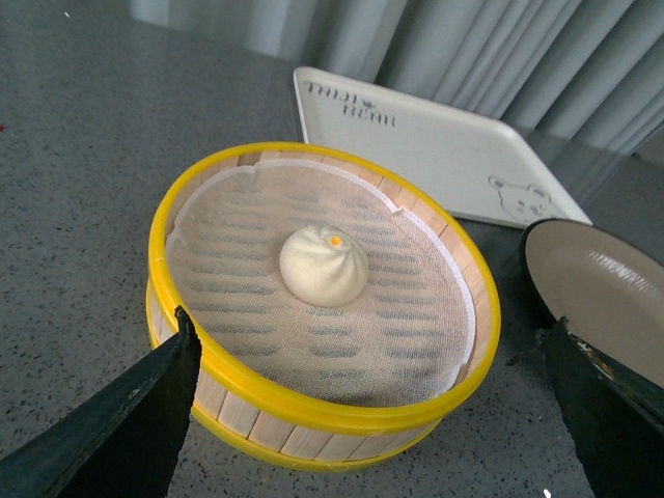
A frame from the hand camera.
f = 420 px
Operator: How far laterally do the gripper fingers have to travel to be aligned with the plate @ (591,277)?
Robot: right 25.4 cm
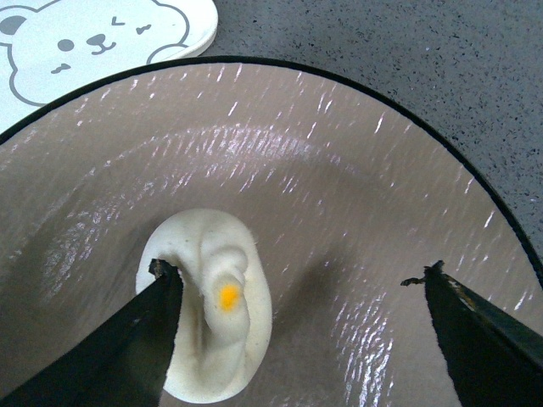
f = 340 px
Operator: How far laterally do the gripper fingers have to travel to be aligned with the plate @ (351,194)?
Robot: right 2.6 cm
